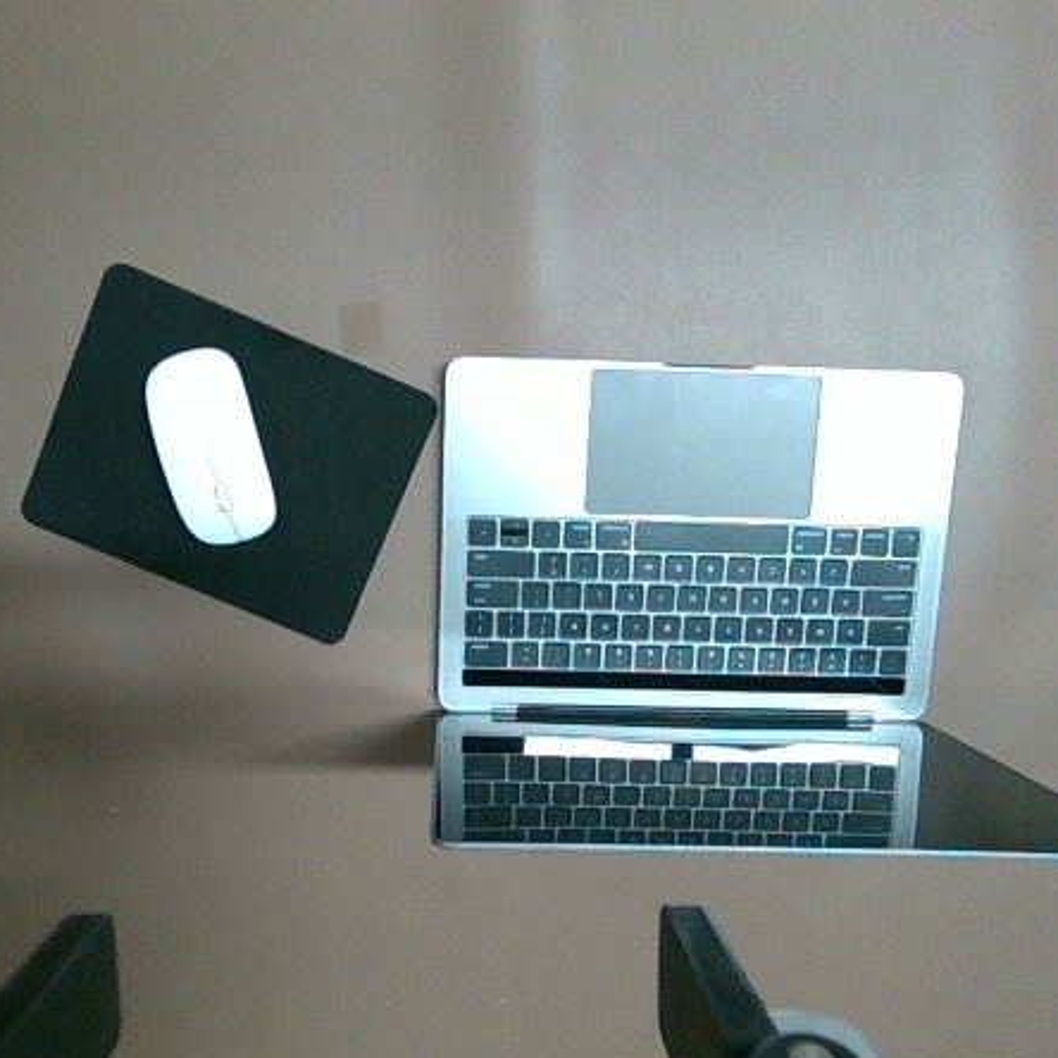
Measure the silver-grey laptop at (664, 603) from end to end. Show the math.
Real span: about 30.0 cm
Endpoints: (442, 599), (935, 610)
Span in pixels = sqrt((935 - 442)^2 + (610 - 599)^2) = 493 px
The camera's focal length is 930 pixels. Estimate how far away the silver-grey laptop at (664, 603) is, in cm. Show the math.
Distance = focal length * real span / span in pixels = 930 * 30.0 / 493 = 56.6 cm
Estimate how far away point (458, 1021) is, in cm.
60.5
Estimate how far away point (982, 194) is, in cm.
52.4
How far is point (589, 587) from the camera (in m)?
0.553
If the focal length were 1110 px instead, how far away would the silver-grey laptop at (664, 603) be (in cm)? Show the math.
Distance = focal length * real span / span in pixels = 1110 * 30.0 / 493 = 67.5 cm
